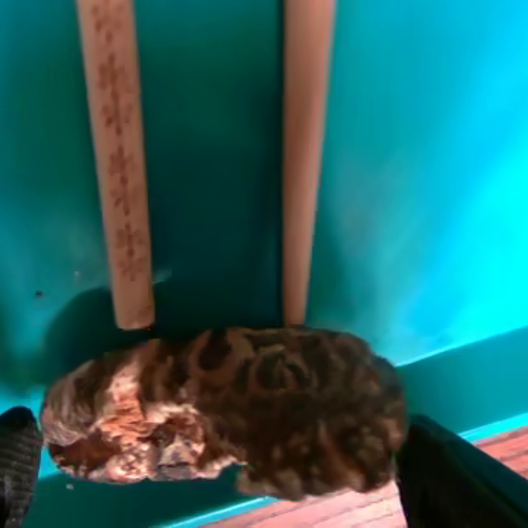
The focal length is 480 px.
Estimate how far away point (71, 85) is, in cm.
7.2
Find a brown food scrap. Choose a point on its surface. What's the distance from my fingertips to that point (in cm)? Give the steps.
Where the fingertips would meet: at (215, 433), depth ~ 9.5 cm
Brown food scrap: at (275, 401), depth ~ 8.0 cm
Ahead = object depth - fingertip depth = 8.0 - 9.5 = -1.5 cm
Right of the fingertips ~ 1.0 cm
Down from the fingertips ~ -1.1 cm
Straight-line distance = sqrt(ahead**2 + right**2 + down**2) = sqrt((-1.5)**2 + 1.0**2 + (-1.1)**2) = 2.1 cm
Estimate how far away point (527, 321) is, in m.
0.107
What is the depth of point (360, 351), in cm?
8.7
